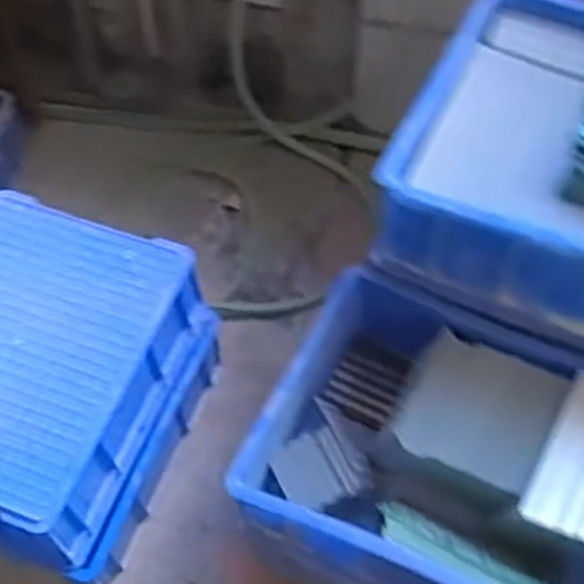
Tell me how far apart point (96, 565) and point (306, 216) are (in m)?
0.78

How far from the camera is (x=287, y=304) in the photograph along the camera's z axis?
162.9 cm

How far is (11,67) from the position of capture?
5.628 feet

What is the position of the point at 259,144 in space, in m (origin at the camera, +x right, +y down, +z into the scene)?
(-0.065, -0.290, 1.752)

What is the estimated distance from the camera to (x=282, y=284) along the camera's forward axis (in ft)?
5.38

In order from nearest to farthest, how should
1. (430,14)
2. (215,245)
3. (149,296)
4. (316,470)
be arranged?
1. (316,470)
2. (149,296)
3. (430,14)
4. (215,245)

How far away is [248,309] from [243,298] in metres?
0.02

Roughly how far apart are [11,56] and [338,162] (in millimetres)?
663

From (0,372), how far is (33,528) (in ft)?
0.73

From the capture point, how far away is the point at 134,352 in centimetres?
118.6

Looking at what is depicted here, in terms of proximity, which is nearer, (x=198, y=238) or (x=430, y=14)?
(x=430, y=14)

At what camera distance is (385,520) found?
3.203 feet

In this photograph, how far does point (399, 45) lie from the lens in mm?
1573

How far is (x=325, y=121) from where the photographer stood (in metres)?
1.78

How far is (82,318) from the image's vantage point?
3.982 feet

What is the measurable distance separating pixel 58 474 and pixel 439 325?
1.717 ft

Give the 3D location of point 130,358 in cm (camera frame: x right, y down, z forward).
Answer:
(-22.3, 9.2, 118.1)

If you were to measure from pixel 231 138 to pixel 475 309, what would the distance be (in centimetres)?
84.9

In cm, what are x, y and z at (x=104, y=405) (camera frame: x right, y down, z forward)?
(-25.1, 15.2, 114.3)

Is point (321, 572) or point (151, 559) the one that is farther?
point (151, 559)

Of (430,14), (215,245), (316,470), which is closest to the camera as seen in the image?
(316,470)

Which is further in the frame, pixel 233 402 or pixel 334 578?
pixel 233 402

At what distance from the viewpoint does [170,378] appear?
1317 mm
